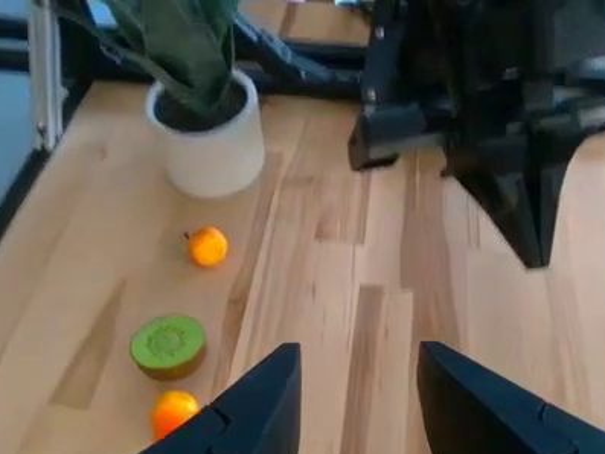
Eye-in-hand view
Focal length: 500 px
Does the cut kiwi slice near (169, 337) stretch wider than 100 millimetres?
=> No.
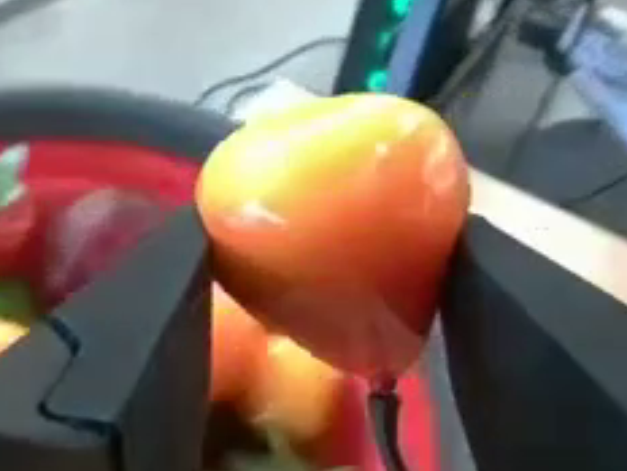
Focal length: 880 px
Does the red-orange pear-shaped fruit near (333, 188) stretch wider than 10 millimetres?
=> Yes.
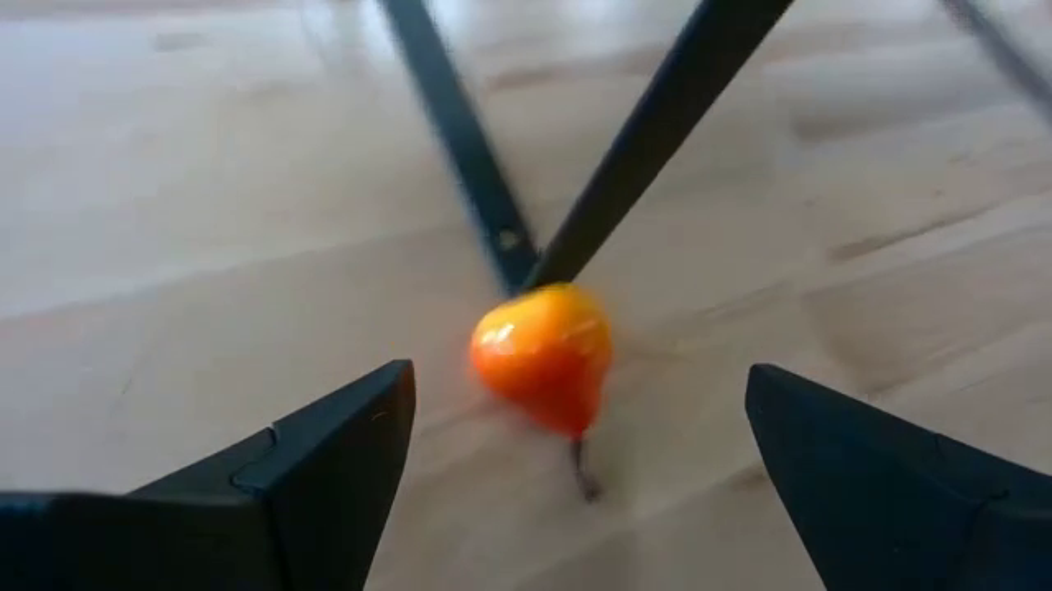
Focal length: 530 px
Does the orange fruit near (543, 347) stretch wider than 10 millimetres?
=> Yes.
